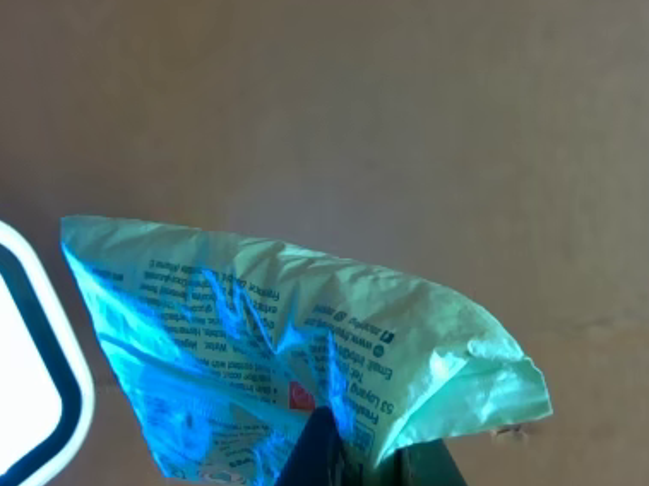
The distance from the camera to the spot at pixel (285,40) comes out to 22 cm.
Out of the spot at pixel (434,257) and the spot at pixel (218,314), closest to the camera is the spot at pixel (218,314).
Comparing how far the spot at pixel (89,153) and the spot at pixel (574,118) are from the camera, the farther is the spot at pixel (89,153).
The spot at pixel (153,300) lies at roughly 11 cm from the camera.
